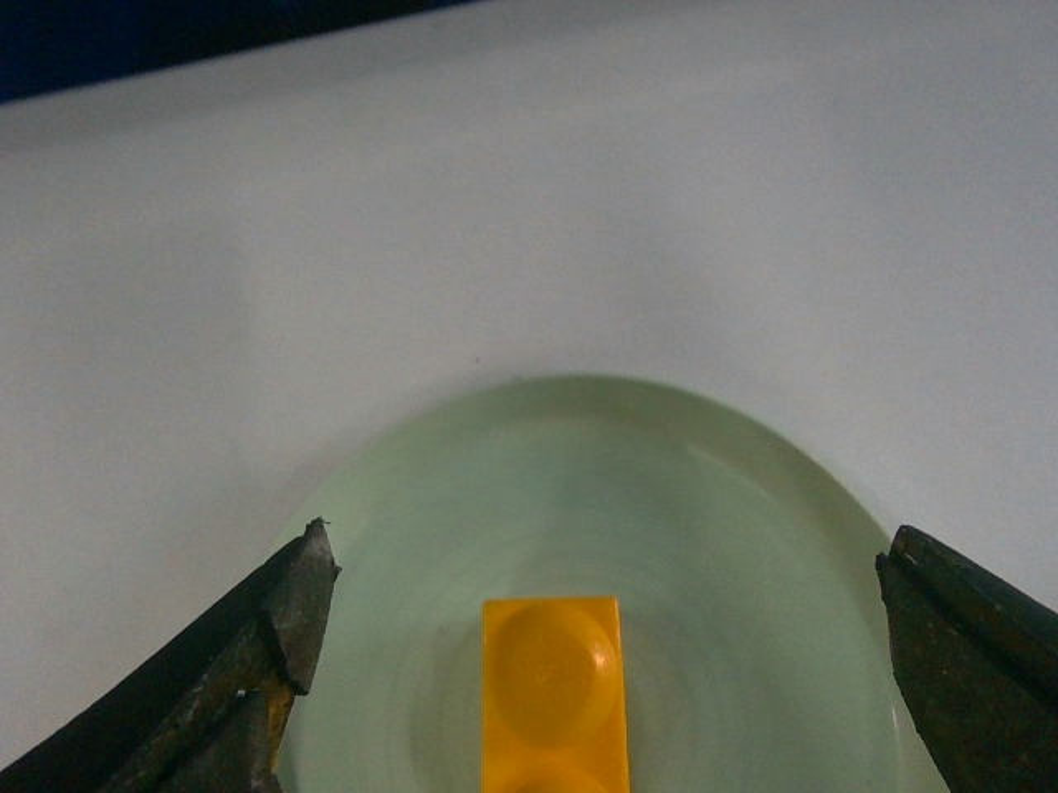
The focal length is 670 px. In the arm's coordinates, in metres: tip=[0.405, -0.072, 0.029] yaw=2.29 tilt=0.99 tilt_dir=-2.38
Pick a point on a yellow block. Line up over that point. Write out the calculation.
Yellow block: at (556, 688)
Where the gripper would land: (602, 597)
Error right in the picture ≈ -0.010 m
Error up in the picture ≈ -0.015 m
Picture right, in the arm's axes = (cos(yaw), sin(yaw)) = (cos(2.29), sin(2.29)) = (-0.659, 0.752)
Picture up, in the arm's axes = (-sin(yaw), cos(yaw)) = (-0.752, -0.659)
Move = error right × picture right + error up × picture up = -0.010 × (-0.659, 0.752) + (-0.015) × (-0.752, -0.659) = (0.018, 0.002) m
Target = tip + move = (0.405, -0.072) + (0.018, 0.002) = (0.423, -0.070) m
Length of the move = √(0.018² + 0.002²) = 0.018 m
Lined up before the move (within 0.02 m)? 0.018 < 0.02, so yes
